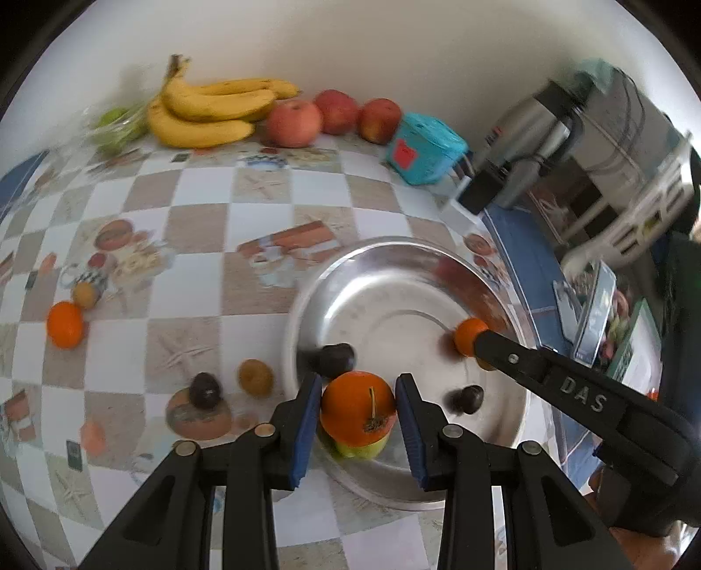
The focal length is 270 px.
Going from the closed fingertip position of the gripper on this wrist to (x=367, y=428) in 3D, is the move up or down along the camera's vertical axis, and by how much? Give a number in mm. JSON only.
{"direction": "down", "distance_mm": 19}

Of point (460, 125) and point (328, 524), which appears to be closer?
point (328, 524)

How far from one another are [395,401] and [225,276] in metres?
0.172

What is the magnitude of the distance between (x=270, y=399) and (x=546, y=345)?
352 millimetres

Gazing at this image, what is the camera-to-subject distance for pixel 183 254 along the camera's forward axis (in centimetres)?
20.3

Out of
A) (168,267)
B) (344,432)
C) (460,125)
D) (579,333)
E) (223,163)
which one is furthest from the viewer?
(460,125)

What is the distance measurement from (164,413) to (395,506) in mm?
175

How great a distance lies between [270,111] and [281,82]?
63mm

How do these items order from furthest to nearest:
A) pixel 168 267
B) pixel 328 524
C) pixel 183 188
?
pixel 183 188 → pixel 168 267 → pixel 328 524

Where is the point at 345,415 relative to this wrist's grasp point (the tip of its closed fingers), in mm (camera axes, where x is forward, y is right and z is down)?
(-19, -4, 12)

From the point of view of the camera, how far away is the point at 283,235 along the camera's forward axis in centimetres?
24.4

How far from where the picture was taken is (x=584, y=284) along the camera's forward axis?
39.8 cm

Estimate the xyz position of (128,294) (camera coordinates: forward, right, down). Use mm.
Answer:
(172, -197, -12)

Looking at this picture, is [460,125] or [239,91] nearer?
[239,91]

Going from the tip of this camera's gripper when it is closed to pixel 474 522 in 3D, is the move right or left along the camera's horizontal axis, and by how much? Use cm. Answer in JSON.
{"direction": "right", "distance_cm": 2.7}

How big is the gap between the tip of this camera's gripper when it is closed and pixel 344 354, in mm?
62

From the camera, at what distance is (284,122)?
0.872ft

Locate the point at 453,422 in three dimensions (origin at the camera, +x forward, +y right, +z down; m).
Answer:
(0.217, 0.089, 0.103)

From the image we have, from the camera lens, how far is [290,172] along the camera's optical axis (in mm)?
281

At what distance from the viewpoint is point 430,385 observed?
0.227 metres

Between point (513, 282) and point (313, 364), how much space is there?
0.977 ft

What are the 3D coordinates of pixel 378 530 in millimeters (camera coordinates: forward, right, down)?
(158, 19, 173)

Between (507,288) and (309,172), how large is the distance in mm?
294

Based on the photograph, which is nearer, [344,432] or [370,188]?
[344,432]

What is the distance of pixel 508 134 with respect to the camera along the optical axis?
1.082ft

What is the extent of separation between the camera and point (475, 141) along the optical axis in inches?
18.77

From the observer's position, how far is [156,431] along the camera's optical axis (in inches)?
5.57
